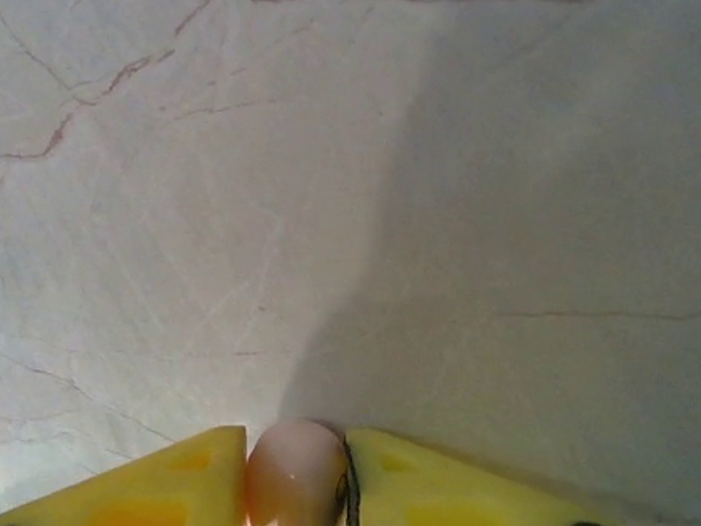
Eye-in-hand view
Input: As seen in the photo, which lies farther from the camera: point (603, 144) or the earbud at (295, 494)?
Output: earbud at (295, 494)
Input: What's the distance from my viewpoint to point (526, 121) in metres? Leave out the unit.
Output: 0.067
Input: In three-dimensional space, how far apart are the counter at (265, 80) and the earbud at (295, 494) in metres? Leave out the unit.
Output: 0.055
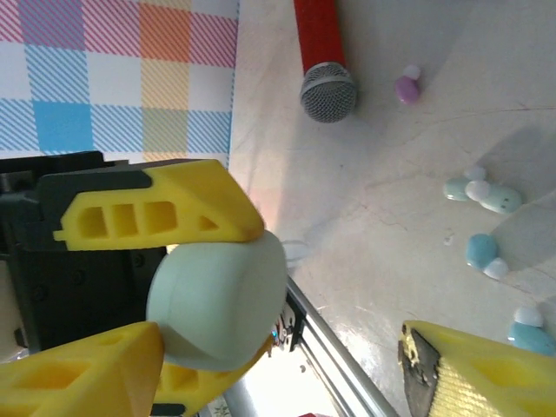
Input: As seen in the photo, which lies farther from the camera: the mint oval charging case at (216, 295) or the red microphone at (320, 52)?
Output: red microphone
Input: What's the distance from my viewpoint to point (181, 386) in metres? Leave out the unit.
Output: 0.120
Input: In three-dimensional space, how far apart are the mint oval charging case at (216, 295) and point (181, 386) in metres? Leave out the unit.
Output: 0.051
